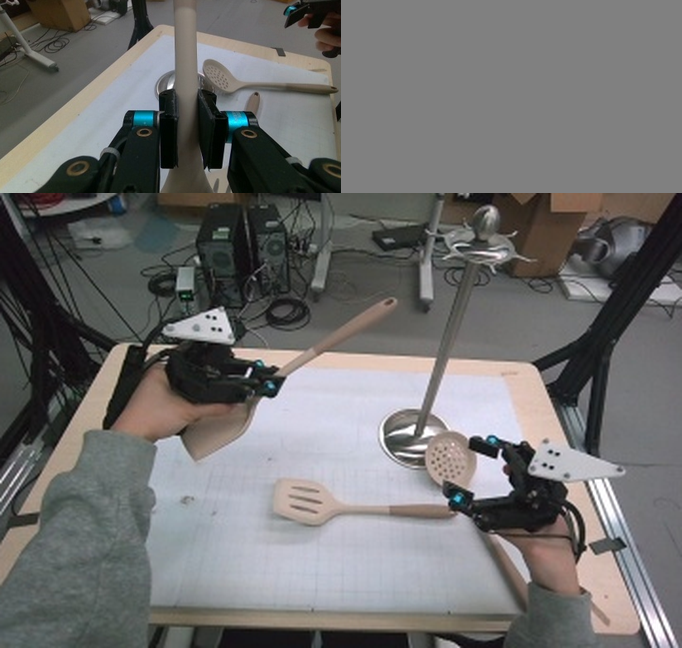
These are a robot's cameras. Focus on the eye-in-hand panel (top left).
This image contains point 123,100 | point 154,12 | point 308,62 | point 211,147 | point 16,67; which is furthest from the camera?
point 154,12

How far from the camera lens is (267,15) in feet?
7.135

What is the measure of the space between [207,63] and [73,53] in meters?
1.660

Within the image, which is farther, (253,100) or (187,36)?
(253,100)

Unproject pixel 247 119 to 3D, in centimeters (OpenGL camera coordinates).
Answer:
(3.1, -0.9, -7.4)

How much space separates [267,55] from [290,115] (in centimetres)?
25.2

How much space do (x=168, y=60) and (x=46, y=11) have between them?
2.026 meters

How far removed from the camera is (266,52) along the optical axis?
1.897 feet

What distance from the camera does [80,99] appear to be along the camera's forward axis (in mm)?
443

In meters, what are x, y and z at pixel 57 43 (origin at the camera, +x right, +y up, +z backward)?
(-1.167, 0.547, -1.829)

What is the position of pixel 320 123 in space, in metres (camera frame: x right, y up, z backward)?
(0.314, -0.056, -0.377)

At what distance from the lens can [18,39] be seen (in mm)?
1505

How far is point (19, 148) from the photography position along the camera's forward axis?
1.171ft

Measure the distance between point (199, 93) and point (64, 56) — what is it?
1927mm

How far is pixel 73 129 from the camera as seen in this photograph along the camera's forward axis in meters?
0.380

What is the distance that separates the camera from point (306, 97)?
1.395 ft

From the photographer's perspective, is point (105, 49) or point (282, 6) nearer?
point (105, 49)

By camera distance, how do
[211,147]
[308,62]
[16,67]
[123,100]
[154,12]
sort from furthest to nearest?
1. [154,12]
2. [16,67]
3. [308,62]
4. [123,100]
5. [211,147]

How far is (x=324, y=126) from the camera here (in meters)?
0.372

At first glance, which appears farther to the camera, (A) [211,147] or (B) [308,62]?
(B) [308,62]

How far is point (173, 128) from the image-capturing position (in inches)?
2.81

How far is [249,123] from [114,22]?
91.46 inches

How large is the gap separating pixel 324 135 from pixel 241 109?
0.159 metres
